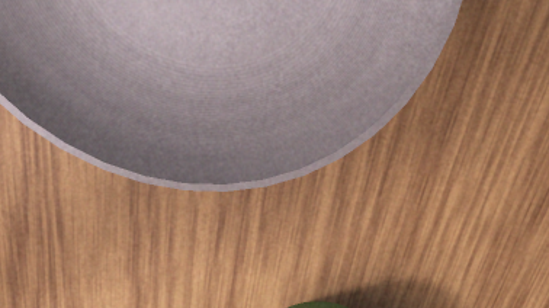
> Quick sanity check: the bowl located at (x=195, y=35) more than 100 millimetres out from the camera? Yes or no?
yes
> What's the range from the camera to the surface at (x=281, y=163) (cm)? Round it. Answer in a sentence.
From the viewpoint of this photo, the surface at (x=281, y=163) is 20 centimetres away.
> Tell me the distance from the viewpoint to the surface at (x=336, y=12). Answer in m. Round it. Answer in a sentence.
Along the camera's viewing axis, the surface at (x=336, y=12) is 0.20 metres out.
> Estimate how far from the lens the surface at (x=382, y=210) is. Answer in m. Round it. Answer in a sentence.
The surface at (x=382, y=210) sits 0.24 metres from the camera.
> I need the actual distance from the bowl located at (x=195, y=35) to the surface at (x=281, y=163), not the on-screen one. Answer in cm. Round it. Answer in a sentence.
The distance from the bowl located at (x=195, y=35) to the surface at (x=281, y=163) is 6 centimetres.
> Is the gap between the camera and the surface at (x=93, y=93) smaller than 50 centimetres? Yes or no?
yes
